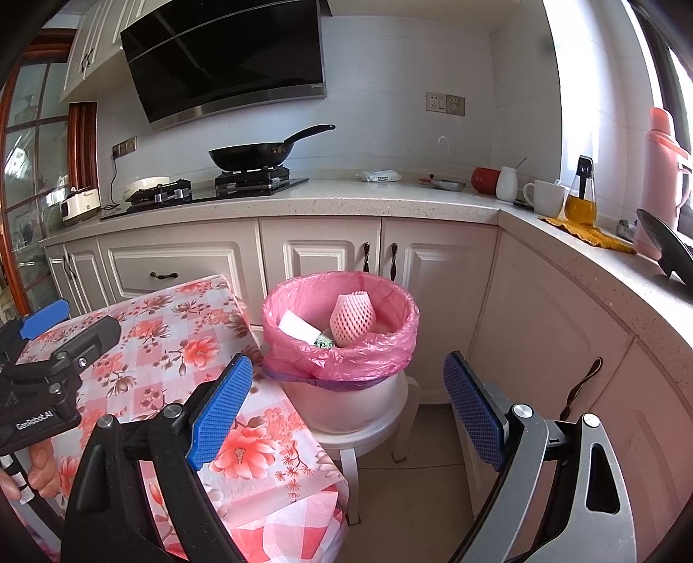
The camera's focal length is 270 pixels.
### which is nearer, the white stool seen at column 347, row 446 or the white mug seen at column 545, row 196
The white stool.

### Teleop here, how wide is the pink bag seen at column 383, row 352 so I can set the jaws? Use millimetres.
210 mm.

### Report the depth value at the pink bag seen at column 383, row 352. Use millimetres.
325 mm.

